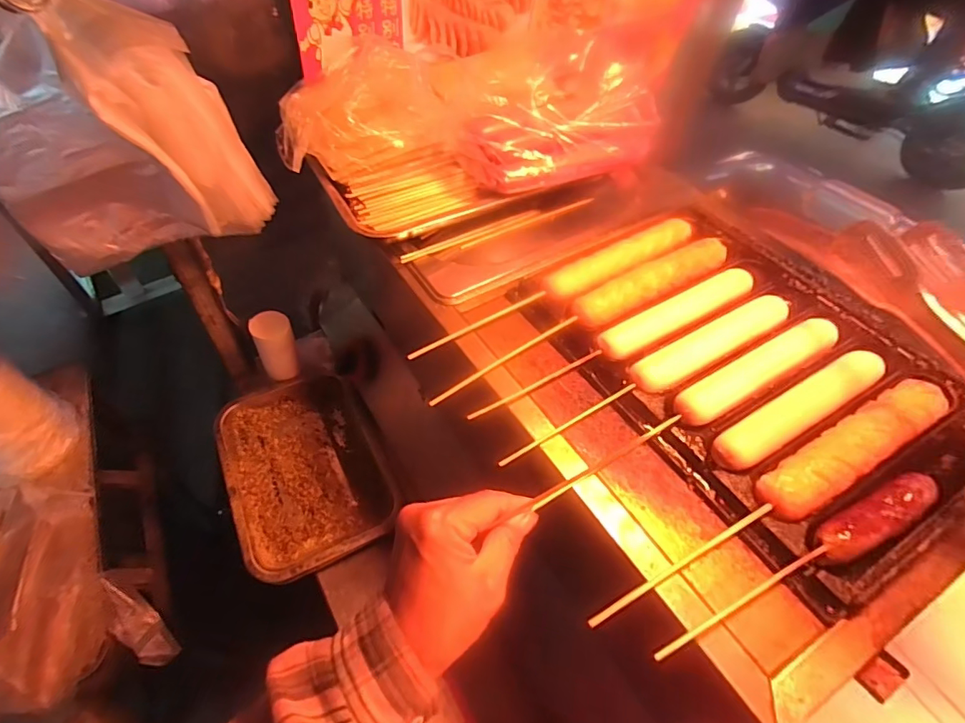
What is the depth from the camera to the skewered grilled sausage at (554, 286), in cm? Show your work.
Edges: (407, 357), (692, 223)
True span across the line of sight ~ 28.6 cm
Apparent span = sqrt((692 - 407)**2 + (357 - 223)**2) = 315 px
Focal length ~ 490 px
Depth = focal length * true span / apparent span = 490 * 28.6 / 315 = 44.5 cm
